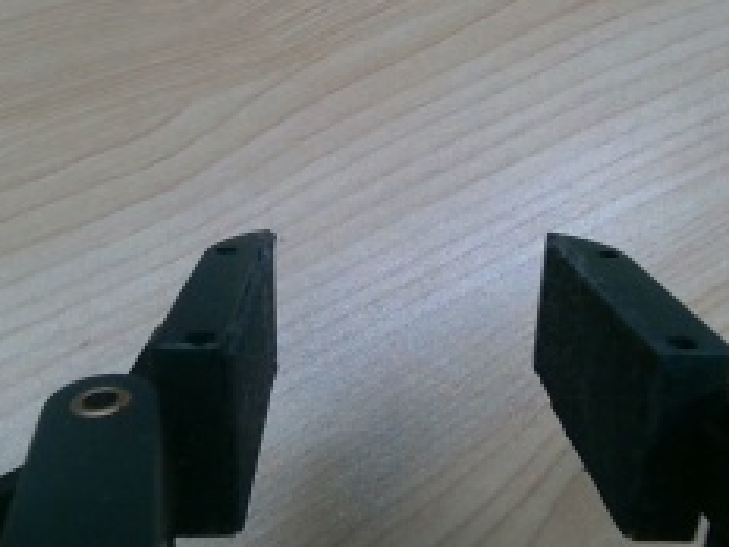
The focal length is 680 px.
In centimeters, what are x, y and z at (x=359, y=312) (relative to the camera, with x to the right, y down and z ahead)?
(-0.1, 0.8, 14.5)

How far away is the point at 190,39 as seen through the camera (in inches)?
7.29

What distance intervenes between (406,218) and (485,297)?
26 mm

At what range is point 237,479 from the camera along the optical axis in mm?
79

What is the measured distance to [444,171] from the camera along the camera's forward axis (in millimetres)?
164

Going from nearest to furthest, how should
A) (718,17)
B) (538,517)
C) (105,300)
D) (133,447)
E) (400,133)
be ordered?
(133,447)
(538,517)
(105,300)
(400,133)
(718,17)

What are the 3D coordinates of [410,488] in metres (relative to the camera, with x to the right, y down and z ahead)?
(0.008, 0.040, 0.127)

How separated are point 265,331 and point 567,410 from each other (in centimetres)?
4.3

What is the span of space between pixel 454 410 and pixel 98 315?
7.7cm

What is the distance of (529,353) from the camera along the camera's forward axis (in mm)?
141

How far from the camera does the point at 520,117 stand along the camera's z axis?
0.565 ft

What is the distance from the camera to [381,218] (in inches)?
6.17

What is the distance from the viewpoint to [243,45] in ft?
0.605

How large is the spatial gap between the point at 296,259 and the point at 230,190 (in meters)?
0.025

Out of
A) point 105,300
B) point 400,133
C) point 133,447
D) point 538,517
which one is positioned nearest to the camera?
point 133,447

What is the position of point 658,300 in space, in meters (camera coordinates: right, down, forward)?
(0.035, 0.003, 0.083)

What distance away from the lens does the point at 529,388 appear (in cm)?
13.7

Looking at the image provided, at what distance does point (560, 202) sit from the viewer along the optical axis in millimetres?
160

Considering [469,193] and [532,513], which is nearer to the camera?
[532,513]

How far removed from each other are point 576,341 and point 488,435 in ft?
0.153

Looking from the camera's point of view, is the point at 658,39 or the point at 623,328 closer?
the point at 623,328

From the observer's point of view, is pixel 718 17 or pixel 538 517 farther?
pixel 718 17

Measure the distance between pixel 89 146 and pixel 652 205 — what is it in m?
0.136
